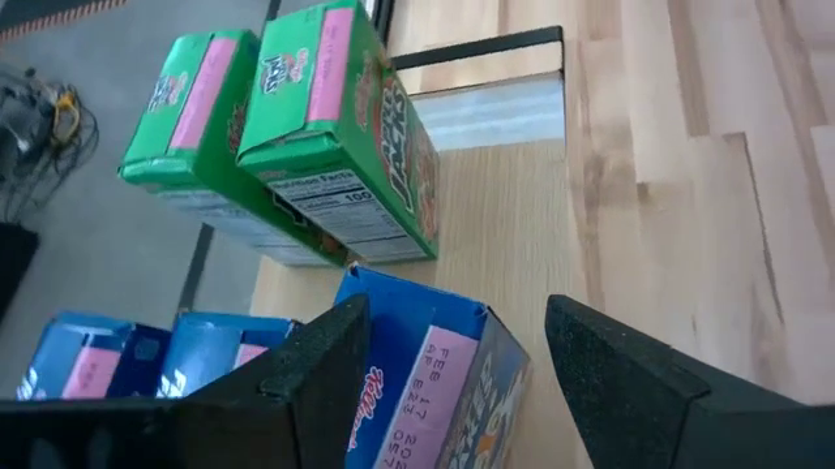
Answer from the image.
If a grasp were aimed at the exact centre of this view, on which side of the gripper would the blue cereal box seen at 97,360 be, right or left?
Answer:
Left
If an object sitting exactly at the photo's centre swapped places with the blue cereal box seen at 97,360, which way would the blue cereal box seen at 97,360 move, left or right?
Answer:
Right
